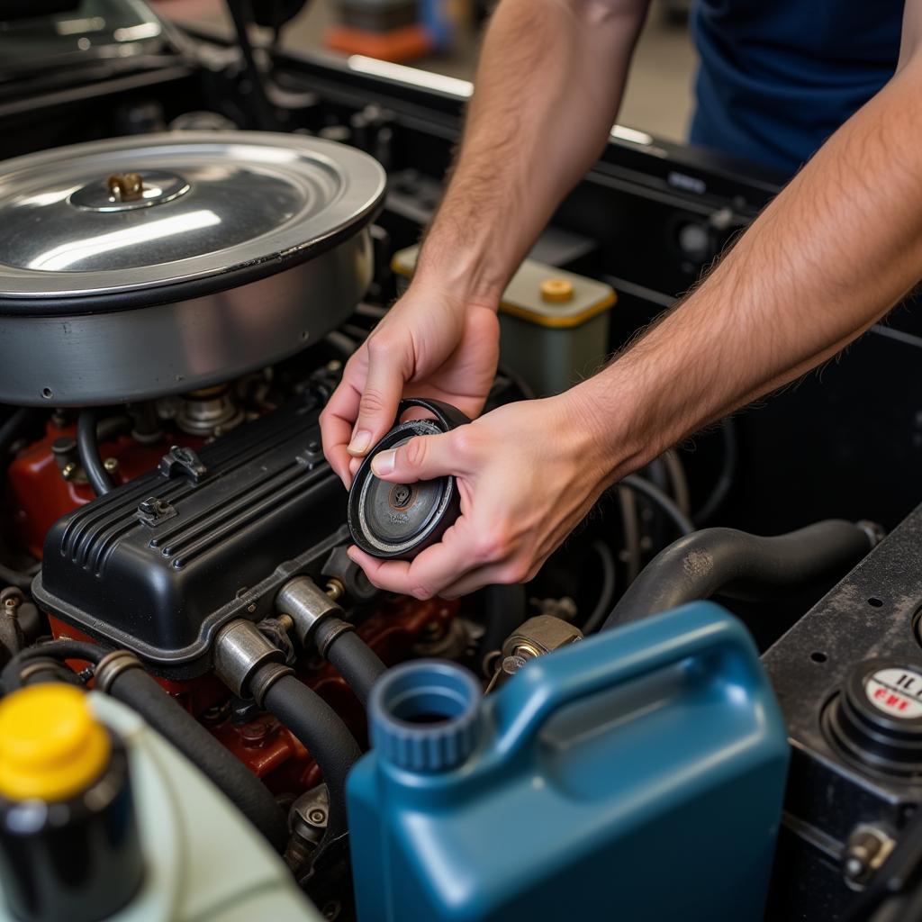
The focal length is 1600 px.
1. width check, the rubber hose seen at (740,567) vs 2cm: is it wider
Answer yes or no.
yes
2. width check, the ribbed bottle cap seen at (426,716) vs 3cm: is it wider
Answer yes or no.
yes
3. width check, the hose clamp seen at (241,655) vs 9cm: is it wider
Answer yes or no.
no
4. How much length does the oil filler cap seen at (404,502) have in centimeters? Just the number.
10.0
